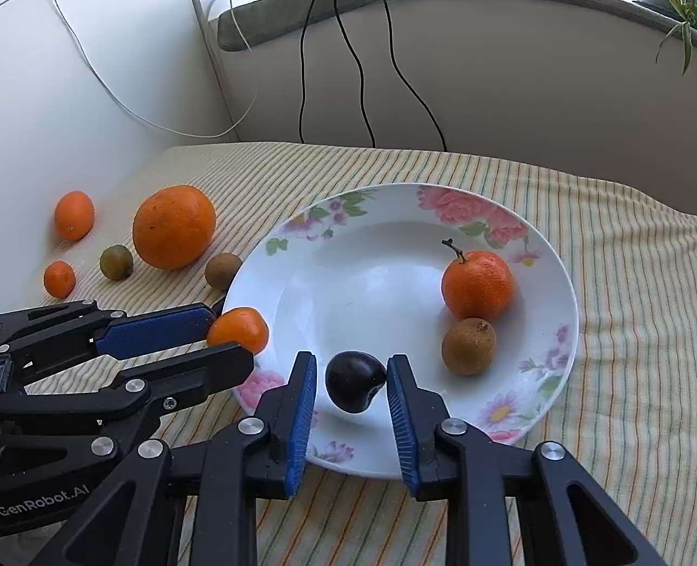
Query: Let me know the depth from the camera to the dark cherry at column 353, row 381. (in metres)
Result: 0.113 m
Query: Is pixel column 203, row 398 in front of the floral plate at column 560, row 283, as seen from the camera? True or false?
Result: true
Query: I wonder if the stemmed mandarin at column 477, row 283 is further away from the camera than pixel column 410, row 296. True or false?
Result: false
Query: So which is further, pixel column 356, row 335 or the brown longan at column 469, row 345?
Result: pixel column 356, row 335
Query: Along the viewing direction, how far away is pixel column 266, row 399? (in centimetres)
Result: 9.1 cm
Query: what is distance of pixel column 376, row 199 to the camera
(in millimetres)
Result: 212 mm
